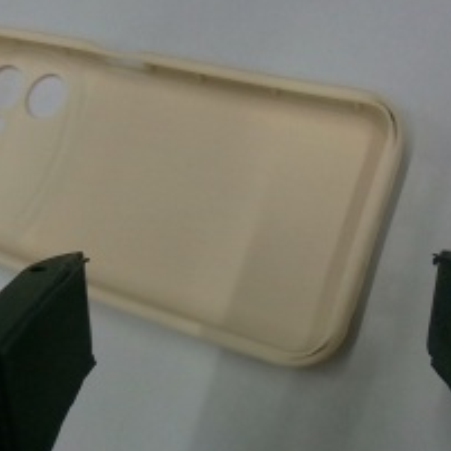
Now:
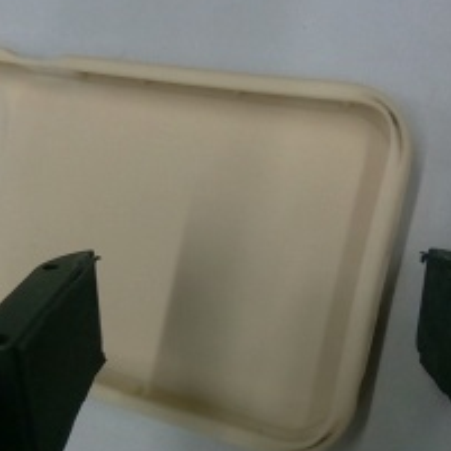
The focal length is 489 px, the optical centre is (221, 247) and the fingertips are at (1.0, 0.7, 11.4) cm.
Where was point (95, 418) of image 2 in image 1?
[131, 338]
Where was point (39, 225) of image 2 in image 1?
[98, 184]
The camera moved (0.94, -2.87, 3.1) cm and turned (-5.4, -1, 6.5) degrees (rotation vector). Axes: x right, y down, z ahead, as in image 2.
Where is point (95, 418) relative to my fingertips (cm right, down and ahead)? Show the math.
Match in image 1: (131, 338)
Lens distortion: small
Corrected for the turn = (131, 338) rotated by (5.4, 1, -6.5) degrees = (149, 300)
Shift in y = 300 − 418 = -118 px
Pixels from centre = 300 − 247 = 53 px
Depth = (focal length × move down − pixels from centre × move ahead) / shift = (489 × (-2.87) − 53 × 3.1) / (-118) = (-1403.43 − 164.3) / (-118) = -1567.73 / (-118) = 13.3 cm
Right of the camera = (x − centre x) × depth / focal length = (95 − 221) × 13.3 / 489 = -3.4 cm
Down from the camera = (y − centre y) × depth / focal length = (418 − 247) × 13.3 / 489 = 4.7 cm
Offset = (right, down, depth) − fingertips = (-3.4, 4.7, 13.3) − (1.0, 0.7, 11.4) = (-4.4, 4.0, 1.9) cm
Would the fingertips close on that exact spot? no
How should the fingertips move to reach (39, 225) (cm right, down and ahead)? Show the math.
Match in image 1: (98, 184)
Lens distortion: small
Corrected for the turn = (98, 184) rotated by (5.4, 1, -6.5) degrees = (96, 151)
Shift in y = 151 − 225 = -74 px
Pixels from centre = 151 − 247 = -96 px
Depth = (focal length × move down − pixels from centre × move ahead) / shift = (489 × (-2.87) − (-96) × 3.1) / (-74) = (-1403.43 − (-297.6)) / (-74) = -1105.83 / (-74) = 14.9 cm
Right of the camera = (x − centre x) × depth / focal length = (39 − 221) × 14.9 / 489 = -5.5 cm
Down from the camera = (y − centre y) × depth / focal length = (225 − 247) × 14.9 / 489 = -0.7 cm
Offset = (right, down, depth) − fingertips = (-5.5, -0.7, 14.9) − (1.0, 0.7, 11.4) = (-6.5, -1.4, 3.5) cm
Would the fingertips close on that exact spot? no
